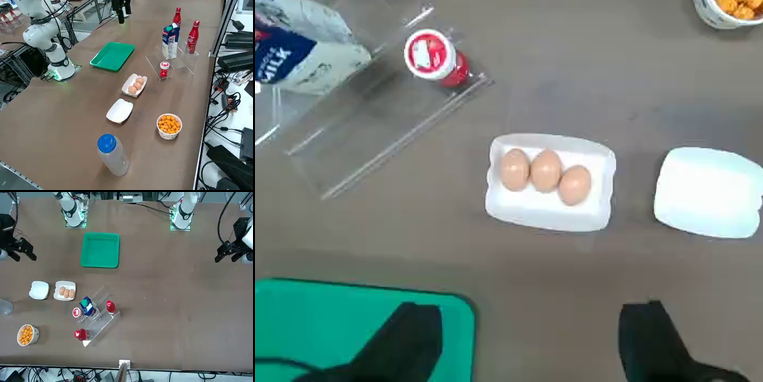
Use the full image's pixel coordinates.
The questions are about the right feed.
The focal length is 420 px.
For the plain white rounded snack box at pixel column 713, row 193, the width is 15.2 centimeters.
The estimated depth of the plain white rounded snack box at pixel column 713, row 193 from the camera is 58.2 centimeters.
